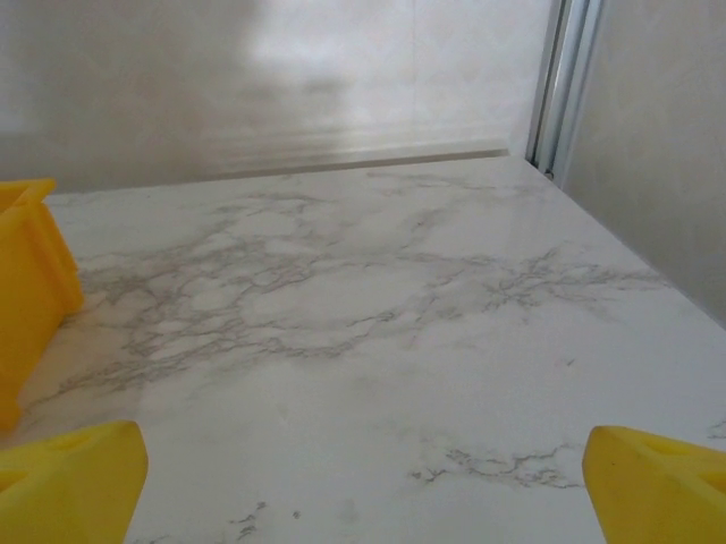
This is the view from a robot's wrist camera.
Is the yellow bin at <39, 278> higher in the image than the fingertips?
Yes.
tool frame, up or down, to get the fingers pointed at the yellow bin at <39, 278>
down
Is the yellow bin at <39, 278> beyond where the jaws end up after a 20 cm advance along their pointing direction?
No.
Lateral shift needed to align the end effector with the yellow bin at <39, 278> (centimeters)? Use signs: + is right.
-18.8
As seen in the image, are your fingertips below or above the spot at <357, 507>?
Above.
